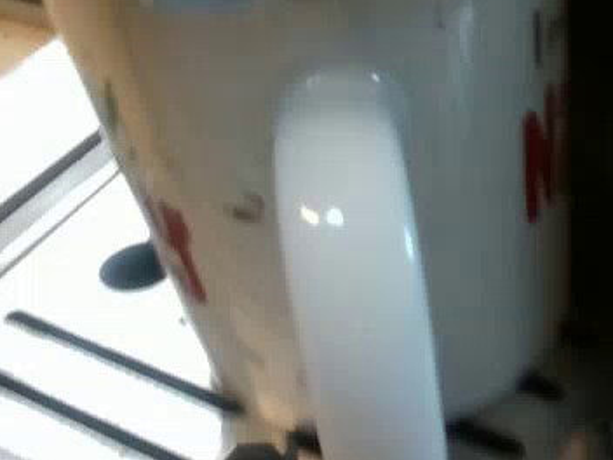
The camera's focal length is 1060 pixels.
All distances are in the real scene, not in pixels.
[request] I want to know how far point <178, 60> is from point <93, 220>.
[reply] approximately 5.2 inches
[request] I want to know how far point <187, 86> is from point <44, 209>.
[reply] approximately 5.6 inches
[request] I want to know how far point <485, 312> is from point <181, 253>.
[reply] approximately 2.2 inches
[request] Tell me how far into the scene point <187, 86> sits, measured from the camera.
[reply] approximately 6.0 inches
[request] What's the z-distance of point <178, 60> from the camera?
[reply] approximately 5.9 inches
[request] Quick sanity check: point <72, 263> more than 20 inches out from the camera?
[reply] no
